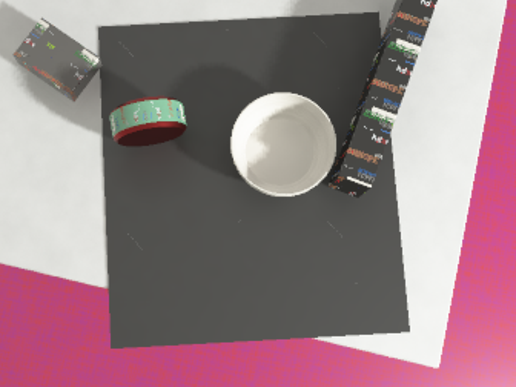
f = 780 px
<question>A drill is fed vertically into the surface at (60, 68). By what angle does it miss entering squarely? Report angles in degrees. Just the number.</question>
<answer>0</answer>
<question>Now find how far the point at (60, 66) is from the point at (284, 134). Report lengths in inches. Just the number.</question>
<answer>11</answer>
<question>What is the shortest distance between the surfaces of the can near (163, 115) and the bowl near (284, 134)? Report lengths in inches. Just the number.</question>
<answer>2</answer>
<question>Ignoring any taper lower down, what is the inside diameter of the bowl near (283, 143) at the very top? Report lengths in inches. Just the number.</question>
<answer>5</answer>
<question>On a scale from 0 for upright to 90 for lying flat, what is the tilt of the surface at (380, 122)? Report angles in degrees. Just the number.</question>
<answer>90</answer>
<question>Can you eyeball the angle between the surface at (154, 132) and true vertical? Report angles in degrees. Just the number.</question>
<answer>2</answer>
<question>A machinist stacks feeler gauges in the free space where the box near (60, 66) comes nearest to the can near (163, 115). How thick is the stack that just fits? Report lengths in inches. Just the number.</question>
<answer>2</answer>
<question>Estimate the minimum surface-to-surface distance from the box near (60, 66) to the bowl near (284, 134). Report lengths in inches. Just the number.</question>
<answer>7</answer>
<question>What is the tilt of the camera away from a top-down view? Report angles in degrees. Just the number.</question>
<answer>11</answer>
